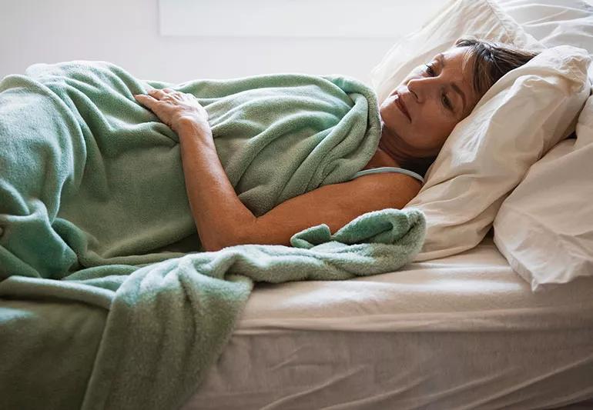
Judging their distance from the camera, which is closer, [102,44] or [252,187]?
[252,187]

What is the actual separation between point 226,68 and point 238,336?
1544mm

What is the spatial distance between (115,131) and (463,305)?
0.72m

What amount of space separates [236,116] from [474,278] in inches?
23.7

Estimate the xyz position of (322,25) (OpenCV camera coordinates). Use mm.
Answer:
(93, -649, 2244)

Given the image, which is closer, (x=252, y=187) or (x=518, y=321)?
(x=518, y=321)

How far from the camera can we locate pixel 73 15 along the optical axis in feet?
7.05

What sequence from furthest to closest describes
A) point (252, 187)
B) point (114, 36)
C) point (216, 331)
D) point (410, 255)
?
point (114, 36)
point (252, 187)
point (410, 255)
point (216, 331)

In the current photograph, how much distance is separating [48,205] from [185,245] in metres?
0.31

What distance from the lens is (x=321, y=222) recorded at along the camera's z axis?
117cm

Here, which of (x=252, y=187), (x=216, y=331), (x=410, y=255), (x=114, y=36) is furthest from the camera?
(x=114, y=36)

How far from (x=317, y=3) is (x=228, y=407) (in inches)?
66.7

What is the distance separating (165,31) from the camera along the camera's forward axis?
2166 mm

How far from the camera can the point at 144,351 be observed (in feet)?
2.76

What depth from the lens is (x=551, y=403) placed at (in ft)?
3.28

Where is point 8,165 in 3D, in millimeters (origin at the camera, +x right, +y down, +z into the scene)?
(-445, -61, 965)

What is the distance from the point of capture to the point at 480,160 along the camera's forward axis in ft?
3.77

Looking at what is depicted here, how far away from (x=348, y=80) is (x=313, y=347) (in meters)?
0.72

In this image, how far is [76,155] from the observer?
1.13m

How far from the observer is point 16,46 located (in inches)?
84.7

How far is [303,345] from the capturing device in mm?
909

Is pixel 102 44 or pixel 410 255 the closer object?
pixel 410 255

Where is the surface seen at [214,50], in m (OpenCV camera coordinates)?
(-0.29, -0.56, 2.24)
